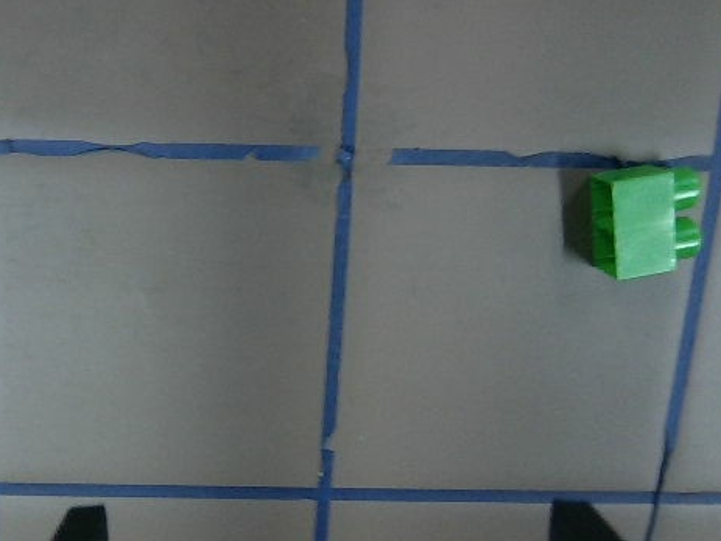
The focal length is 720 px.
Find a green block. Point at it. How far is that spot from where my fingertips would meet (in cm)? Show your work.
Where the fingertips would meet: pixel (326, 525), depth ≈ 16.0 cm
Green block: pixel (639, 234), depth ≈ 43.6 cm
Forward = object depth - fingertip depth = 43.6 - 16.0 = 27.6 cm
Right of the fingertips ≈ 20.9 cm
Down from the fingertips ≈ -7.2 cm
Distance = sqrt(forward^2 + right^2 + down^2) = sqrt(27.6^2 + 20.9^2 + (-7.2)^2) = 35.4 cm
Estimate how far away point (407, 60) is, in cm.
44.2
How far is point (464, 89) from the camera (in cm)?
44.7
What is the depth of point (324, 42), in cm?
43.9
